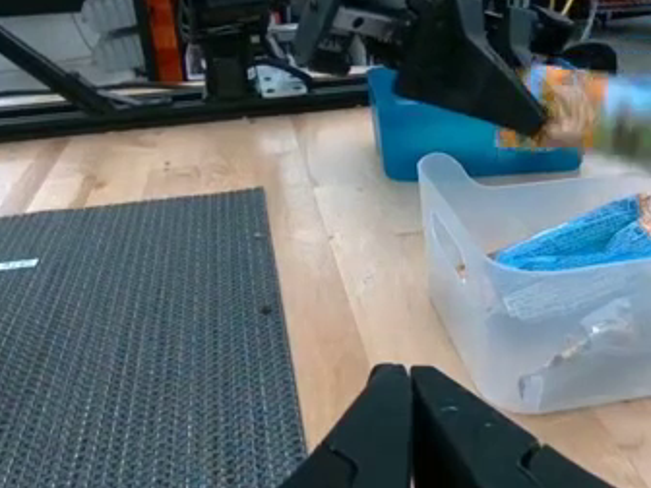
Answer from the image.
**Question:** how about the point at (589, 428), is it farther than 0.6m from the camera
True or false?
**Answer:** False.

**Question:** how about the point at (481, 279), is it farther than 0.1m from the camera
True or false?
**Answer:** True.

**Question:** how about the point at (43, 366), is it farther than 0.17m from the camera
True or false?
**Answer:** True.

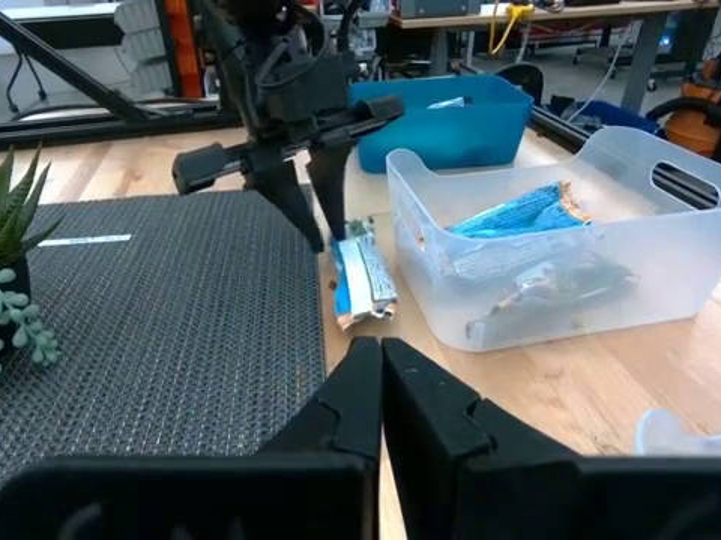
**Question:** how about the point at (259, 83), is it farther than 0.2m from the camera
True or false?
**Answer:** True.

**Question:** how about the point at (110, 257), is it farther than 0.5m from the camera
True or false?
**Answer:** False.

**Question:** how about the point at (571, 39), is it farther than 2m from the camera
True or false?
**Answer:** True.

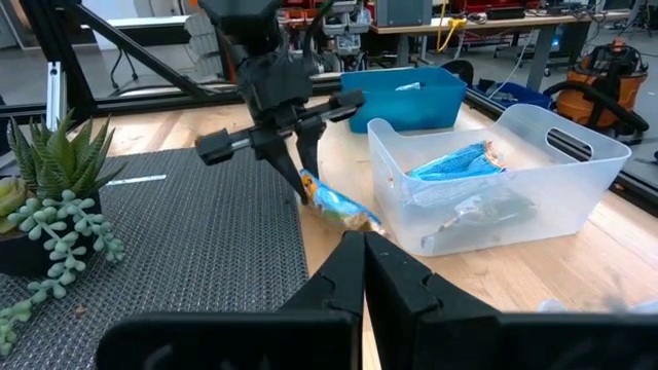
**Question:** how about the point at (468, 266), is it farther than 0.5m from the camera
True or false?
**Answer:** False.

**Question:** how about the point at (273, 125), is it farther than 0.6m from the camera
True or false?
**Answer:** False.

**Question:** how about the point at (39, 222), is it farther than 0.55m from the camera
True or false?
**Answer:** False.

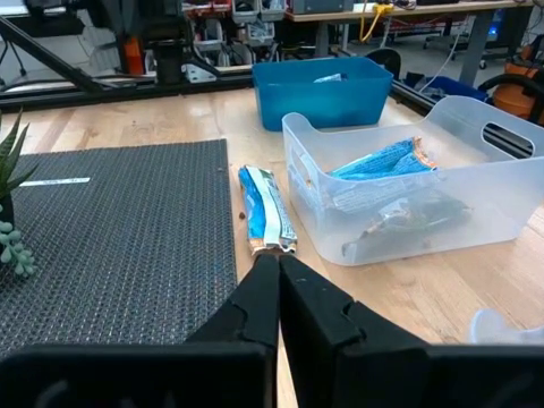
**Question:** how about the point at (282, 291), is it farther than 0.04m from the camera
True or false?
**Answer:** True.

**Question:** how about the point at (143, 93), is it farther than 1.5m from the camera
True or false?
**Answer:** False.

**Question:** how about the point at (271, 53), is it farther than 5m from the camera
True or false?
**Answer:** False.

